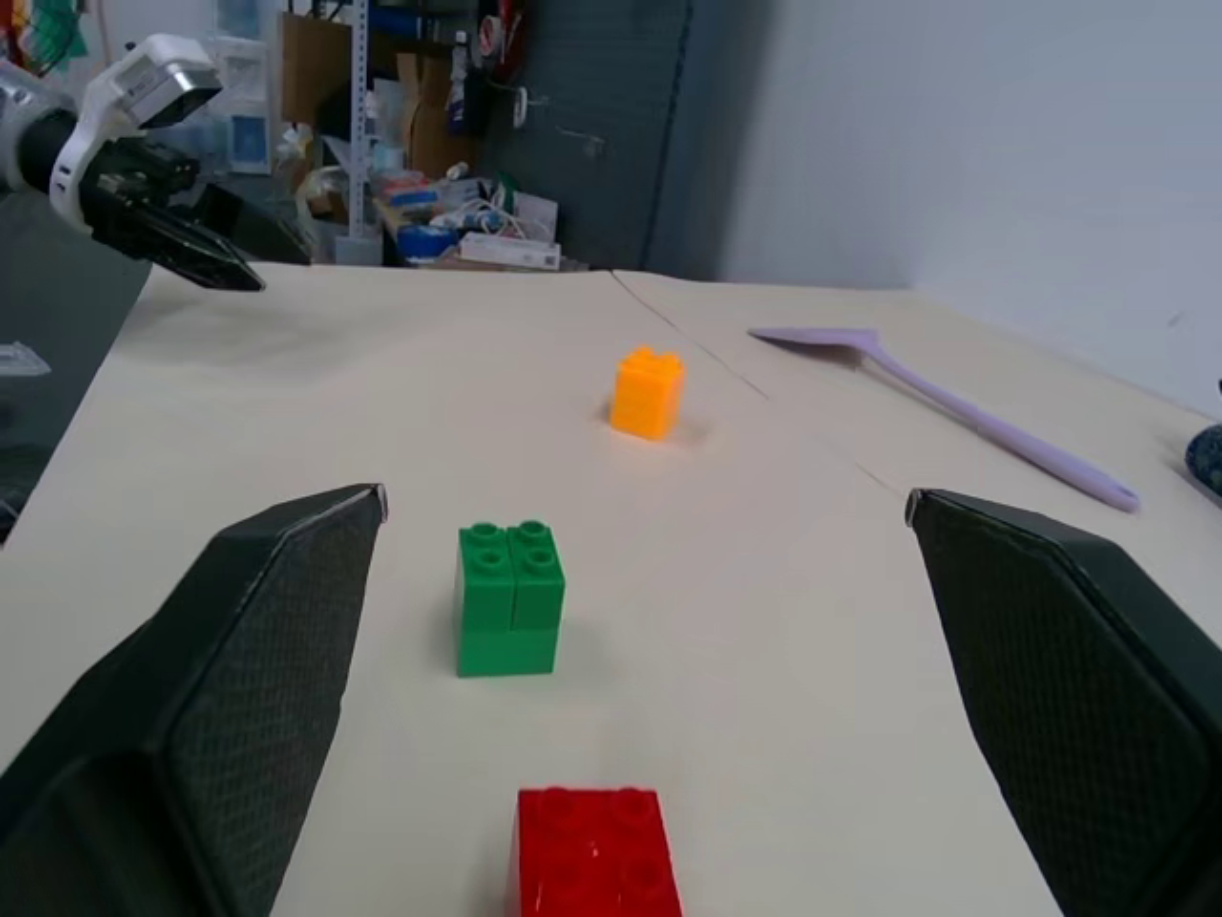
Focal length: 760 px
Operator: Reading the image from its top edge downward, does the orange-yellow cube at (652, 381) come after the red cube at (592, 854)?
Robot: no
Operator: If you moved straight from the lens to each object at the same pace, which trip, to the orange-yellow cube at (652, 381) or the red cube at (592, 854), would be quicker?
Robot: the red cube
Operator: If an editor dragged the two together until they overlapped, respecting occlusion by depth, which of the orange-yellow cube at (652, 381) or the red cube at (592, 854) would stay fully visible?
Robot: the red cube
